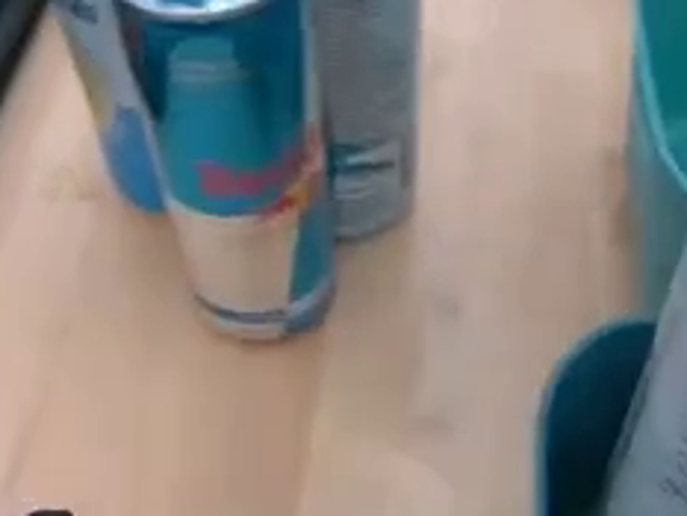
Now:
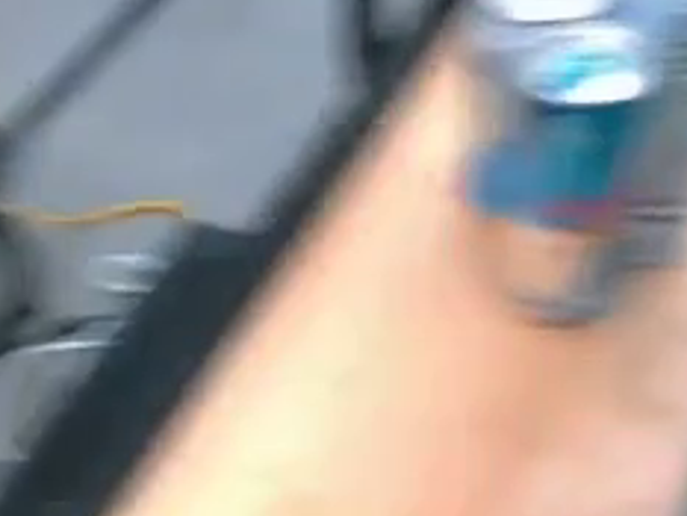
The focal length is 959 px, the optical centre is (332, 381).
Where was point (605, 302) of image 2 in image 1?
[329, 293]
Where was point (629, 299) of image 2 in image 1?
[357, 284]
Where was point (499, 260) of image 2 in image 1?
[176, 264]
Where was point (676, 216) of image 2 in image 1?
[390, 157]
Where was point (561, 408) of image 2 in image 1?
[311, 449]
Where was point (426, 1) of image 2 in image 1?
out of view
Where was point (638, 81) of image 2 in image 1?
out of view
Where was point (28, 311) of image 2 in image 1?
out of view
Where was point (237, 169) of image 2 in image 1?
out of view
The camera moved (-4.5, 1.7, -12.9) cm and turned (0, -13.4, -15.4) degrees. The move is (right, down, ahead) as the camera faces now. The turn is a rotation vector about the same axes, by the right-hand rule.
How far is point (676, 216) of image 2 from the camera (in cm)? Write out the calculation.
Match in image 1: (390, 157)
Lens distortion: small
Corrected for the turn = (390, 157) rotated by (0, 13.4, 15.4) degrees = (682, 201)
Parallax in y = 201 − 216 = -15 px
Pixels from centre = 201 − 381 = -180 px
Depth = (focal length × move down − pixels from centre × move ahead) / parallax = (959 × 1.7 − (-180) × (-12.9)) / (-15) = (1630.3 − 2322) / (-15) = -691.7 / (-15) = 46.1 cm
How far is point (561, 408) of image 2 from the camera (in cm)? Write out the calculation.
Match in image 1: (311, 449)
Lens distortion: small
Corrected for the turn = (311, 449) rotated by (0, 13.4, 15.4) degrees = (518, 473)
Parallax in y = 473 − 408 = 65 px
Pixels from centre = 473 − 381 = 92 px
Depth = (focal length × move down − pixels from centre × move ahead) / parallax = (959 × 1.7 − 92 × (-12.9)) / 65 = (1630.3 − (-1186.8)) / 65 = 2817.1 / 65 = 43.3 cm
